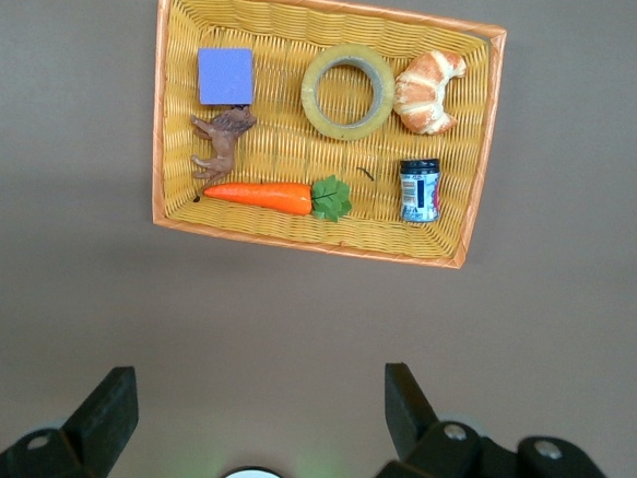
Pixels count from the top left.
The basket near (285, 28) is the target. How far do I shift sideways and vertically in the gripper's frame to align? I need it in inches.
Right: 0.4 inches, up: 9.6 inches
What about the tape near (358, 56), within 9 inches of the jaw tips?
No
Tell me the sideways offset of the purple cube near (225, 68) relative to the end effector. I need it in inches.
Left: 2.3 inches
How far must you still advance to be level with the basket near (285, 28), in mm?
Roughly 368 millimetres
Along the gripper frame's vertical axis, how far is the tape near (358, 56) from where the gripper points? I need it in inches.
Up: 8.1 inches
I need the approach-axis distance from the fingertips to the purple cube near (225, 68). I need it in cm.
Roughly 33.3 centimetres
